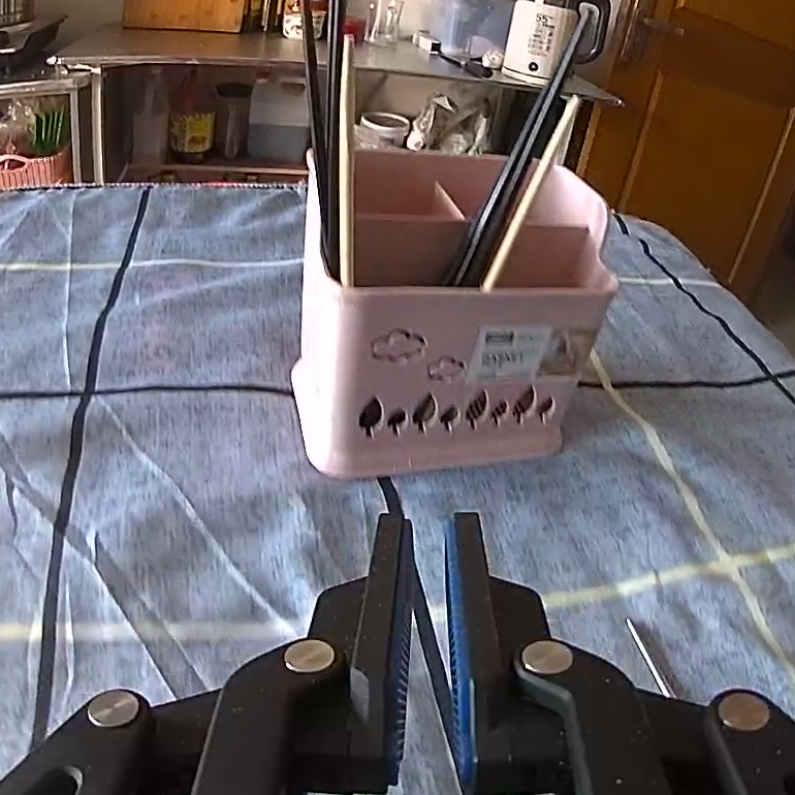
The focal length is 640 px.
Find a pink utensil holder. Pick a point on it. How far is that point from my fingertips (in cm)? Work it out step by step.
Where the fingertips would meet: pixel (434, 533), depth ≈ 13.1 cm
Pink utensil holder: pixel (411, 374), depth ≈ 29.8 cm
Forward = object depth - fingertip depth = 29.8 - 13.1 = 16.7 cm
Right of the fingertips ≈ -1.1 cm
Down from the fingertips ≈ -3.2 cm
Distance = √(forward² + right² + down²) = √(16.7² + (-1.1)² + (-3.2)²) = 17.0 cm
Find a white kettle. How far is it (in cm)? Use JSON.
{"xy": [548, 5], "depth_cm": 114.7}
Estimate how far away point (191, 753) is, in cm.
6.6
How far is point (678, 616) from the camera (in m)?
0.277
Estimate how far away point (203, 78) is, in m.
1.353
